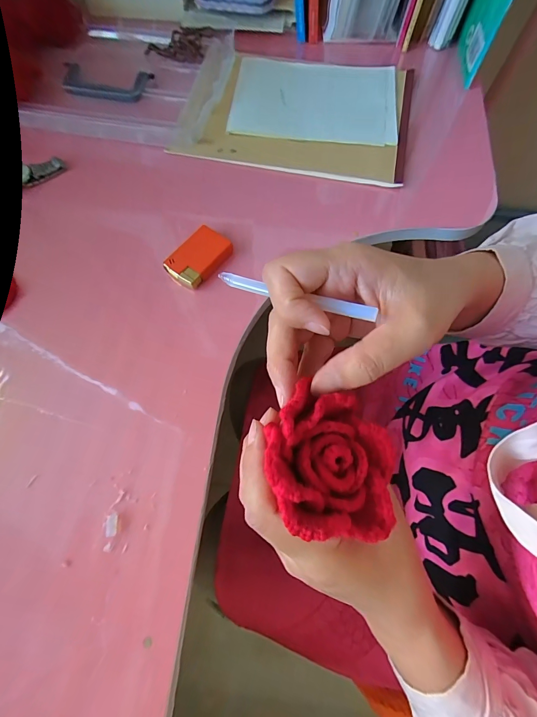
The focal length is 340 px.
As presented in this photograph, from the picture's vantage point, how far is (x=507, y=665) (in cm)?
21.9

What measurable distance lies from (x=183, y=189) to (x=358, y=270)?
0.681 metres

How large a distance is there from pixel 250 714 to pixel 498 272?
1.099 metres

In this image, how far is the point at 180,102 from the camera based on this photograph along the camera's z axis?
0.395 metres

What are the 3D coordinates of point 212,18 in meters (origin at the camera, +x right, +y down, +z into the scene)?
(-0.072, -0.440, 0.438)

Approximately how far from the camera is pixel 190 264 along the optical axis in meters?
0.308

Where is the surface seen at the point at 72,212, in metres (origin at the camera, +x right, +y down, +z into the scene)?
(-0.447, -0.332, 0.770)

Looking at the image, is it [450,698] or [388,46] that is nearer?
[450,698]

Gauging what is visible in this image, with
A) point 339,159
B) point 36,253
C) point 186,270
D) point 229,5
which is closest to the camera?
point 186,270

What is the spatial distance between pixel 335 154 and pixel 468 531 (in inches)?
16.20

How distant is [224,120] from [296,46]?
0.618ft

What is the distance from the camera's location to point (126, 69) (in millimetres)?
432

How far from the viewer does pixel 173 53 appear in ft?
1.404

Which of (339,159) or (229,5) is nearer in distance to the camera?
(339,159)

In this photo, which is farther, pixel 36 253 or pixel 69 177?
pixel 36 253

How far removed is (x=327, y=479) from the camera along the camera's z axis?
0.545 ft

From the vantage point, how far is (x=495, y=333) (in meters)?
0.274

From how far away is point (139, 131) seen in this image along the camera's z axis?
36.6 centimetres

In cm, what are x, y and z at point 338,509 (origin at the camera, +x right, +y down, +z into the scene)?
(3.4, 7.3, 16.4)

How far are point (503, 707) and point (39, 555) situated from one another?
2.524 feet

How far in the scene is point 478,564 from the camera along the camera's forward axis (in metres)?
0.288

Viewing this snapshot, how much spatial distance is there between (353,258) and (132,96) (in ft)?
1.321

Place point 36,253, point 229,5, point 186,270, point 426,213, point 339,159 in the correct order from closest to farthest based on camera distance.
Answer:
point 186,270 → point 339,159 → point 229,5 → point 426,213 → point 36,253
